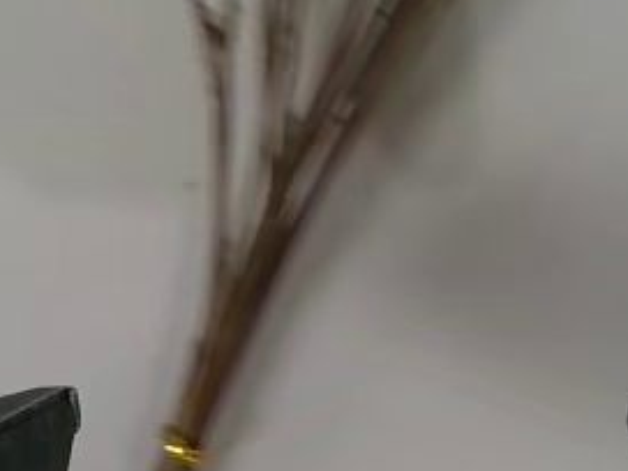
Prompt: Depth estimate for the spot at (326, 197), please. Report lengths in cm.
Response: 17.6 centimetres

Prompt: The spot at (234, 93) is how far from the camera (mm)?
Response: 177 millimetres

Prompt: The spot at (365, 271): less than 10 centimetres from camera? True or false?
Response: False

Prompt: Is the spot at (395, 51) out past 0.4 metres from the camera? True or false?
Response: False

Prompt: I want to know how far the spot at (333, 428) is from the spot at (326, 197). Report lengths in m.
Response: 0.045 metres

